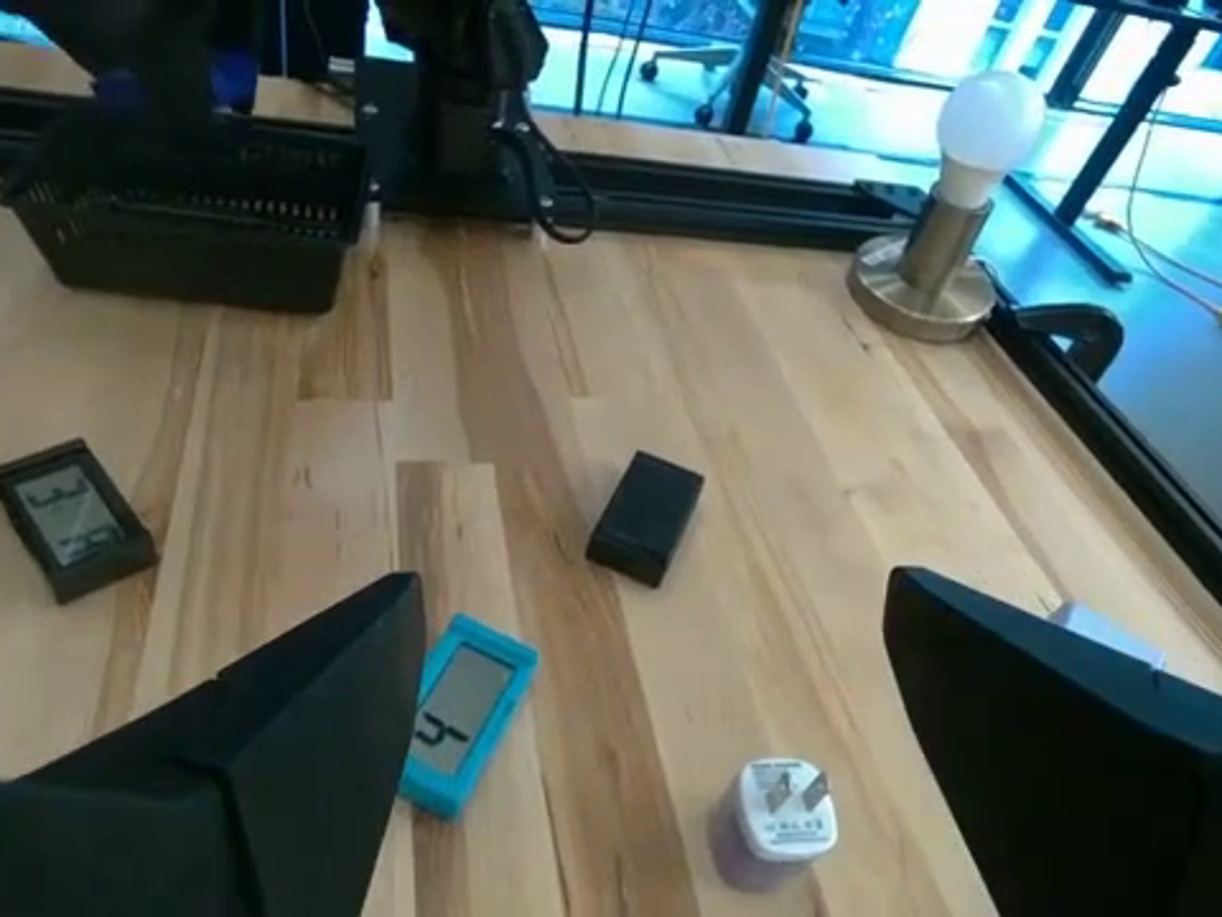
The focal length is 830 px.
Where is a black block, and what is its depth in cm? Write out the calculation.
Location: (650, 518)
Edges: (610, 502), (684, 534)
Size in the image = √((684 − 610)² + (534 − 502)²) = 81 px
Real size ≈ 3.5 cm
Depth = focal length × real size ÷ size in the image = 830 × 3.5 ÷ 81 = 35.9 cm
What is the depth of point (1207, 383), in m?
2.484
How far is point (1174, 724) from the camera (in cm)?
6.5
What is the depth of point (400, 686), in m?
0.094
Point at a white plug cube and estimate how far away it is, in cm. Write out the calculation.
Location: (780, 813)
Edges: (786, 757), (786, 862)
Size in the image = 862 − 757 = 105 px
Real size ≈ 3.1 cm
Depth = focal length × real size ÷ size in the image = 830 × 3.1 ÷ 105 = 24.5 cm
